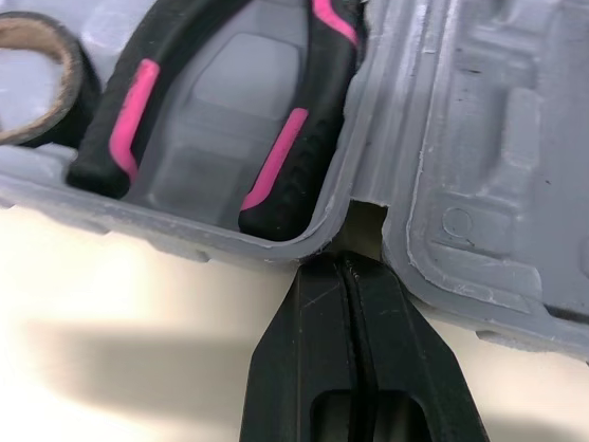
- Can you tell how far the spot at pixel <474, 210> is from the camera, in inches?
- about 3.7 in
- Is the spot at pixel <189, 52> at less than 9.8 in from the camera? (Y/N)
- Y
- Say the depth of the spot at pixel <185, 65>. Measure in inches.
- about 4.3 in
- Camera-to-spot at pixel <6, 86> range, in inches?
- about 4.0 in
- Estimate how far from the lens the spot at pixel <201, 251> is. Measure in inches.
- about 3.7 in
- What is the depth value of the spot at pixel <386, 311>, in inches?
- about 2.7 in
